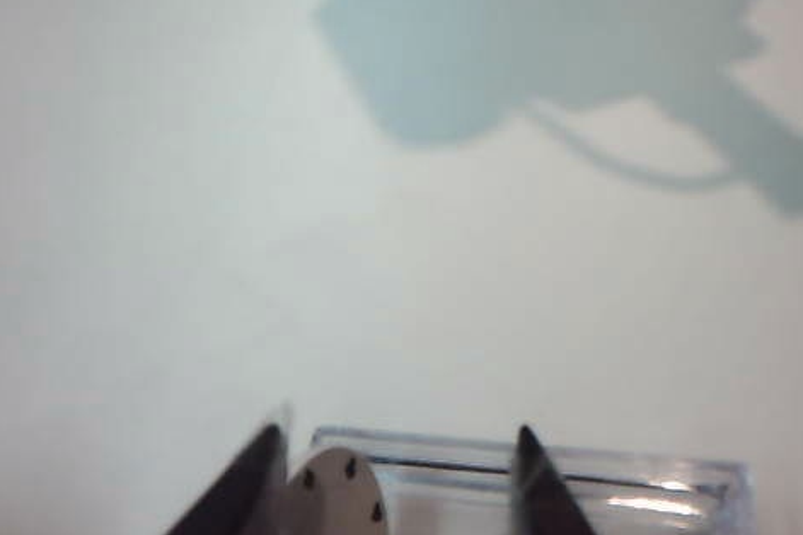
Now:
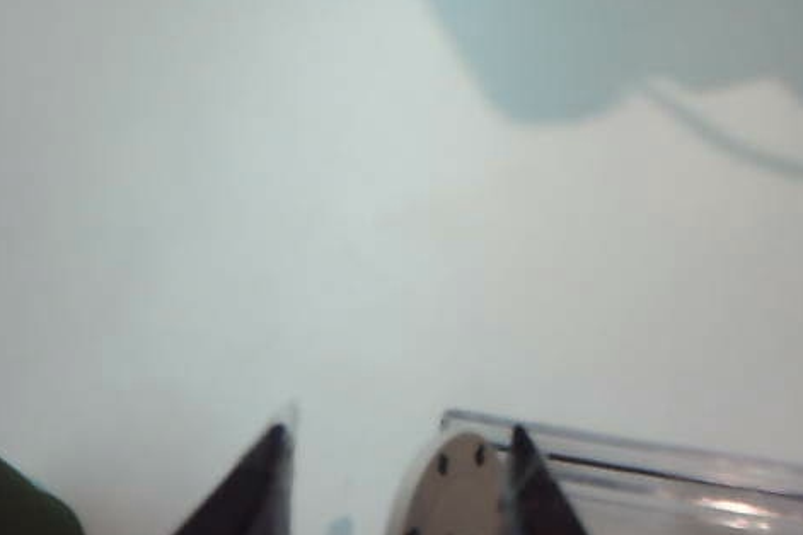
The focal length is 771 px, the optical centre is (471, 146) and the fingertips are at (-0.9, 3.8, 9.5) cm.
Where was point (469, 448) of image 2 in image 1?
[338, 463]
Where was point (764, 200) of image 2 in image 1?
[633, 212]
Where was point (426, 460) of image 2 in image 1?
[292, 475]
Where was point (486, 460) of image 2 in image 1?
[358, 473]
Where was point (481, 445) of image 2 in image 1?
[352, 459]
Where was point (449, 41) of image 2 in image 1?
[342, 70]
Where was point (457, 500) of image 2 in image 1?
[326, 512]
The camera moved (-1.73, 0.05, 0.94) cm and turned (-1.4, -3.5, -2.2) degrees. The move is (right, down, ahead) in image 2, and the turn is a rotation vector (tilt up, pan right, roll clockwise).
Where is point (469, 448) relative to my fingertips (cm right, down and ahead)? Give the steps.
In image 1: (338, 463)
Lens distortion: small
With the camera's turn undone = (338, 463) rotated by (1.4, 3.5, 2.2) degrees = (376, 434)
Parallax in x = 376 − 469 = -93 px
Pixels from centre = 376 − 471 = -95 px
Depth = (focal length × move right − pixels from centre × move ahead) / parallax = (771 × (-1.73) − (-95) × 0.94) / (-93) = (-1333.83 − (-89.3)) / (-93) = -1244.53 / (-93) = 13.4 cm
Right of the camera = (x − centre x) × depth / focal length = (469 − 471) × 13.4 / 771 = 0.0 cm
Down from the camera = (y − centre y) × depth / focal length = (448 − 146) × 13.4 / 771 = 5.2 cm
From the fingertips = (right, down, depth) − fingertips = (0.0, 5.2, 13.4) − (-0.9, 3.8, 9.5) = (0.9, 1.4, 3.9) cm
If I closed now, would that point be between the fingertips? no
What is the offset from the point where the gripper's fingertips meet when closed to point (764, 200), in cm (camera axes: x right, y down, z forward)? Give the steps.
In image 1: (633, 212)
Lens distortion: small
With the camera's turn undone = (633, 212) rotated by (1.4, 3.5, 2.2) degrees = (680, 201)
Parallax in x = 680 − 764 = -84 px
Pixels from centre = 680 − 471 = 209 px
Depth = (focal length × move right − pixels from centre × move ahead) / parallax = (771 × (-1.73) − 209 × 0.94) / (-84) = (-1333.83 − 196.46) / (-84) = -1530.29 / (-84) = 18.2 cm
Right of the camera = (x − centre x) × depth / focal length = (764 − 471) × 18.2 / 771 = 6.9 cm
Down from the camera = (y − centre y) × depth / focal length = (200 − 146) × 18.2 / 771 = 1.3 cm
From the fingertips = (right, down, depth) − fingertips = (6.9, 1.3, 18.2) − (-0.9, 3.8, 9.5) = (7.8, -2.5, 8.7) cm
If I closed now, would that point be between the fingertips? no
